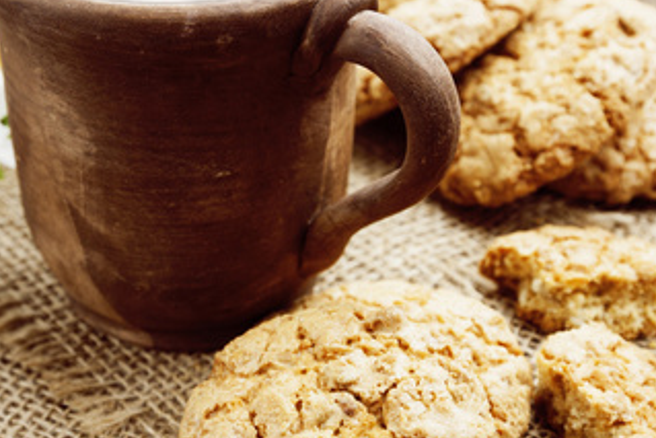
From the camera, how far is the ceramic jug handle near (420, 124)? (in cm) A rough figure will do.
approx. 33 cm
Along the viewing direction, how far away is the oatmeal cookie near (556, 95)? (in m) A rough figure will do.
approx. 0.41 m
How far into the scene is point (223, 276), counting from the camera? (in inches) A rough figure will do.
approx. 14 in
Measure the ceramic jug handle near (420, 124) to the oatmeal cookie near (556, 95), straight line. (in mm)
approx. 87 mm
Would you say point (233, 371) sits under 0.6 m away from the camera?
yes
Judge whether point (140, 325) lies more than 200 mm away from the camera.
yes
